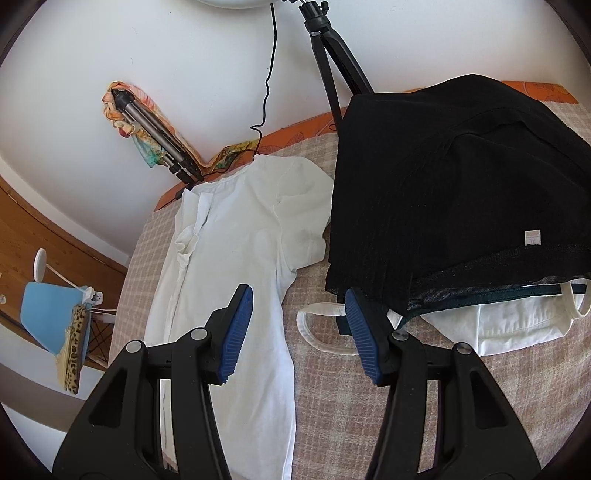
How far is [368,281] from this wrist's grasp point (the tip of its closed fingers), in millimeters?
41

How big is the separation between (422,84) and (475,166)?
0.272 meters

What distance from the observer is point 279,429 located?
14.9cm

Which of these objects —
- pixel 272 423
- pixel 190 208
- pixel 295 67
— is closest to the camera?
pixel 272 423

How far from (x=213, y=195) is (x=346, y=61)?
1.032ft

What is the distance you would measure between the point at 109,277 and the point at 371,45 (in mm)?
1919

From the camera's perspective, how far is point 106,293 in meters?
1.182

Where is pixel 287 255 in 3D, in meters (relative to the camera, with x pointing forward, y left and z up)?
(0.244, 0.011, -0.023)

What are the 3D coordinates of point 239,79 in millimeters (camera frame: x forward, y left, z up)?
(317, 99, 264)

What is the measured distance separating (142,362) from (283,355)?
0.514 feet

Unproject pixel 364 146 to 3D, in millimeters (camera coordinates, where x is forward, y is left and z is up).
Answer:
(158, -50, 65)

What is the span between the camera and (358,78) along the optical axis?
0.223m

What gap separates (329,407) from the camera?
0.144m

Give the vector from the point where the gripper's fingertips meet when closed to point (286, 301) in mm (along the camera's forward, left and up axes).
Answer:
(102, 13, -34)

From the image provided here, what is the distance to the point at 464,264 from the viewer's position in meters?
0.098

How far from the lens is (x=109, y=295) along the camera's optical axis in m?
1.197

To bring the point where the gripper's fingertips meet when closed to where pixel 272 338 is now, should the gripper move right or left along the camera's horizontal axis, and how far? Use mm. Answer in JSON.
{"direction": "left", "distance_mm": 25}

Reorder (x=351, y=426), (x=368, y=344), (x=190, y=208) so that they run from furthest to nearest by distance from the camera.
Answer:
1. (x=190, y=208)
2. (x=351, y=426)
3. (x=368, y=344)

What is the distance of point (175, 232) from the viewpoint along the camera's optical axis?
16.33 inches

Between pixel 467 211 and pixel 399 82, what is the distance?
0.961ft

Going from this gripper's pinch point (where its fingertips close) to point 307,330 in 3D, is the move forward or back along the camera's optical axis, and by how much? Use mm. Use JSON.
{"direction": "forward", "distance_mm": 65}

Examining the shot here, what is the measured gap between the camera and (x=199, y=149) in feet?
1.560

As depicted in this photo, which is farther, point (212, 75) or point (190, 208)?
point (190, 208)

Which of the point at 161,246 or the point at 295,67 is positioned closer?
the point at 295,67

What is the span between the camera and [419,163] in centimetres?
12.7

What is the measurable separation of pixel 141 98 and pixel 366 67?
425mm
